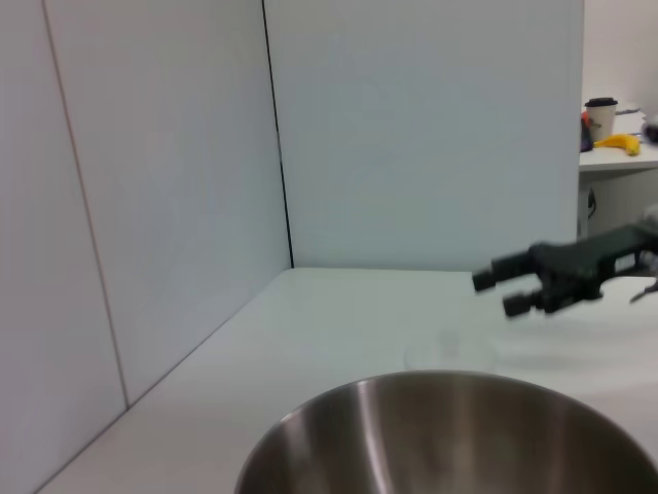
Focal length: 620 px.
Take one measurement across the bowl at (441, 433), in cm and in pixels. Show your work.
Actual span ~ 19.9 cm
Edges: (267, 432), (625, 432)
Span in the image = 625 - 267 = 358 px
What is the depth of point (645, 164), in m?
1.595
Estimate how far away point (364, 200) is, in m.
0.896
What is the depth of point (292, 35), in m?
0.849
